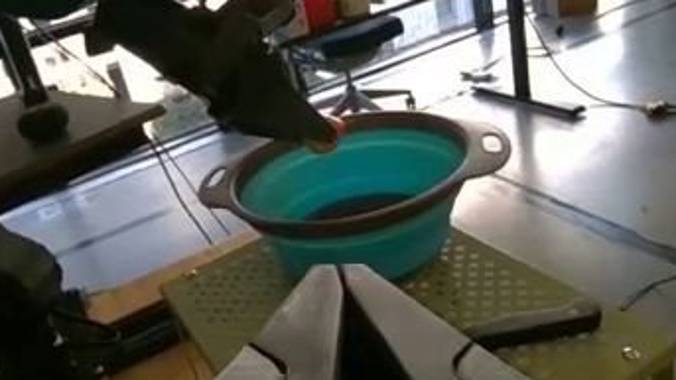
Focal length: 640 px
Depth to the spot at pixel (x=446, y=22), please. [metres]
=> 4.460 m
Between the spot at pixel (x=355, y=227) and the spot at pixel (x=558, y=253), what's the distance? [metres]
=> 1.988 m
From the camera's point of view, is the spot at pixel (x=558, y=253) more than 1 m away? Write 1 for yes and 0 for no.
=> 1
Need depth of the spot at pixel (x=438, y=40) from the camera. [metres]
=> 4.400 m
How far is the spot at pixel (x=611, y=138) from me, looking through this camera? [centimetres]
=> 291.4 cm
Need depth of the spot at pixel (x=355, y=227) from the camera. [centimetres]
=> 42.5 cm
